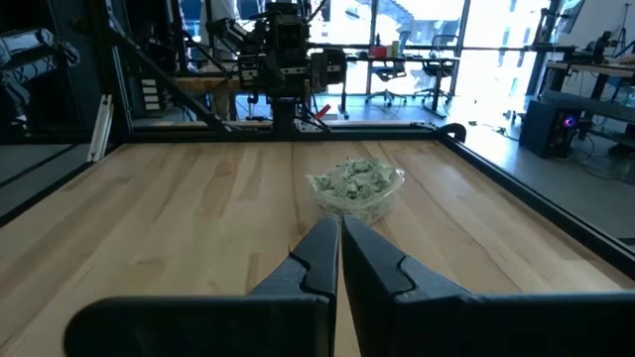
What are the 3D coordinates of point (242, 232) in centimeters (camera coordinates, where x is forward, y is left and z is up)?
(40.4, 9.0, -6.8)

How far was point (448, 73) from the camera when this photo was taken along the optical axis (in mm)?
4527

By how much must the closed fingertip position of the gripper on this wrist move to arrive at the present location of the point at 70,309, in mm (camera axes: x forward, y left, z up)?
(178, 229, -100)

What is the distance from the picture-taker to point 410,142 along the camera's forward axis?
2.474ft

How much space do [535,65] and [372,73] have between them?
80.71 inches

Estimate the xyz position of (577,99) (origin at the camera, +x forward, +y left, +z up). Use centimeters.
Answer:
(287.6, -236.4, 70.2)

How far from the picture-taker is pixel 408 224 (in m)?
0.427

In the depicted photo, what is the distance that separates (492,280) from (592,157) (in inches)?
142.91

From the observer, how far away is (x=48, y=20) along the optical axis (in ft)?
5.806

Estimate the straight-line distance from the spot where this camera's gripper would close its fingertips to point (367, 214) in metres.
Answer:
0.309

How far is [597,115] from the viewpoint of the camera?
2.823 metres

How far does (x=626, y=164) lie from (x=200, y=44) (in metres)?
3.611

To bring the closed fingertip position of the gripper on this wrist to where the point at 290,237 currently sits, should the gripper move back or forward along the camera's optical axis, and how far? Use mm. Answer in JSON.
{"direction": "forward", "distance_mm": 287}

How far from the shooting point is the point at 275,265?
0.349 m

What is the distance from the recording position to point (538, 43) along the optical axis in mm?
3496

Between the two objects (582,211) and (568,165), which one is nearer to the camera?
(582,211)

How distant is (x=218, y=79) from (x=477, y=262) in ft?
5.190

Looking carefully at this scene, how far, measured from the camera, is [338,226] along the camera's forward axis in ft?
0.319

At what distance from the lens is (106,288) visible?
0.312 m

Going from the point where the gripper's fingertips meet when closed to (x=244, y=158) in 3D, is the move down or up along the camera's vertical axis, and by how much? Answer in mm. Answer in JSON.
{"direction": "up", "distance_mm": 58}

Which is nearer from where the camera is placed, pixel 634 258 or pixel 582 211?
pixel 634 258

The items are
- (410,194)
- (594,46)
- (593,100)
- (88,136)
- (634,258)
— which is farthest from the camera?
(594,46)

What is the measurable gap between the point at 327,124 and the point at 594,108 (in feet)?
9.994

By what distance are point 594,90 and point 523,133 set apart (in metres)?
0.698

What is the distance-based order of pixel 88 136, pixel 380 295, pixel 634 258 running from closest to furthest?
pixel 380 295 → pixel 634 258 → pixel 88 136

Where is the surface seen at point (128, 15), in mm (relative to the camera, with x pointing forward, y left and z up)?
(1757, 1021, 891)
